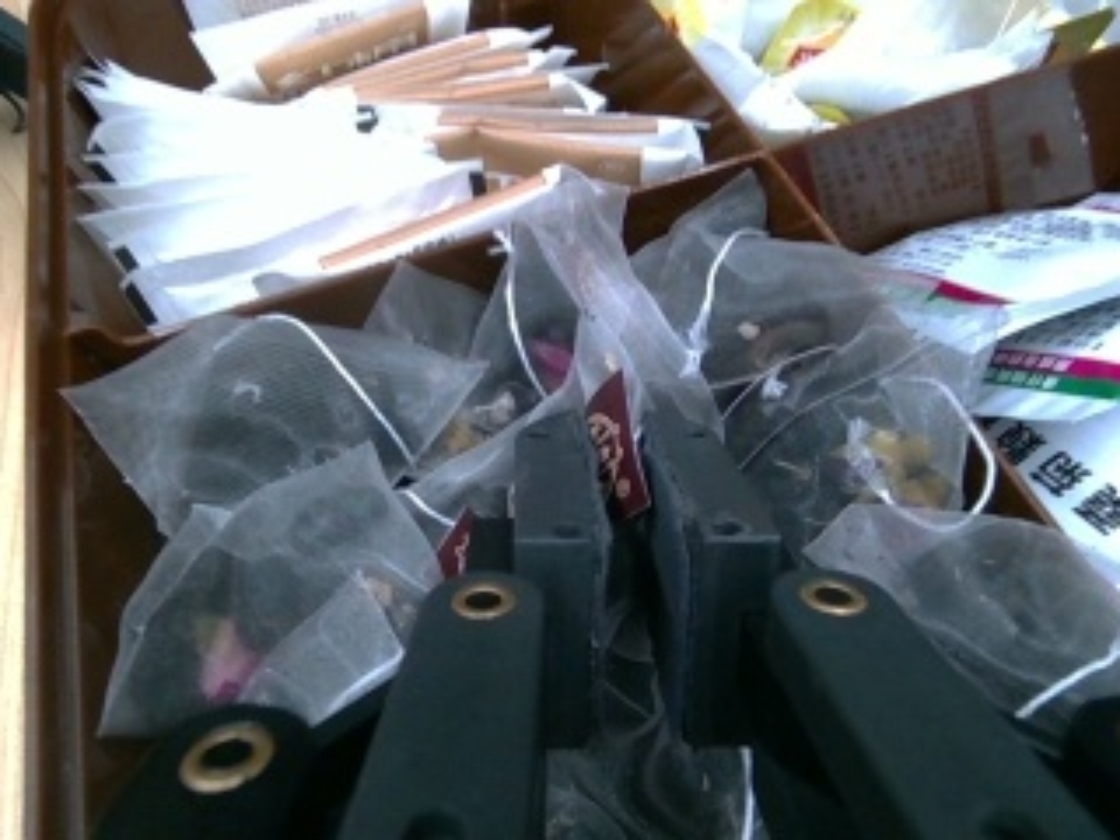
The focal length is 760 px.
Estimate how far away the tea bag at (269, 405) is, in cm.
11.1
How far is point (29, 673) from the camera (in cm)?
8.7
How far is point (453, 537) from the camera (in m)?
0.087
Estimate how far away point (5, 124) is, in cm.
24.4
